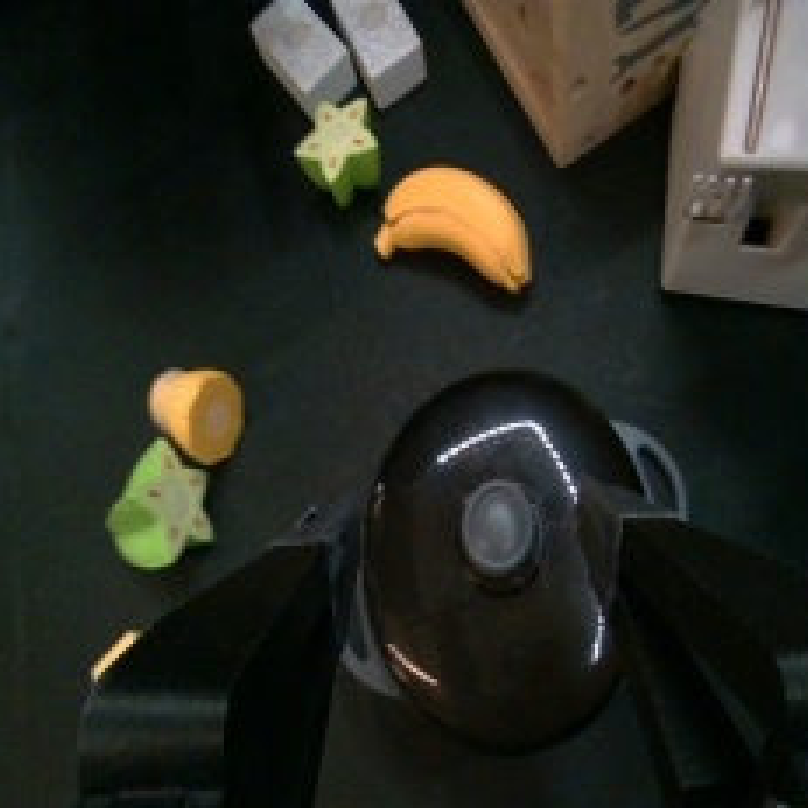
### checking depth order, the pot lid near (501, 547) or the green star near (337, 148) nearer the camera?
The pot lid.

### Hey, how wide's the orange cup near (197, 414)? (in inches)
I'd say 1.9 in.

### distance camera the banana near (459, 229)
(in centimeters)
It's 29.3 cm away.

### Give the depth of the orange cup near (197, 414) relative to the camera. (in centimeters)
28.6 cm, roughly.

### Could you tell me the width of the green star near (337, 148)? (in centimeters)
Looks like 4.6 cm.

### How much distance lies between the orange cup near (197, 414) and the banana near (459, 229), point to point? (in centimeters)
Around 15.6 cm.

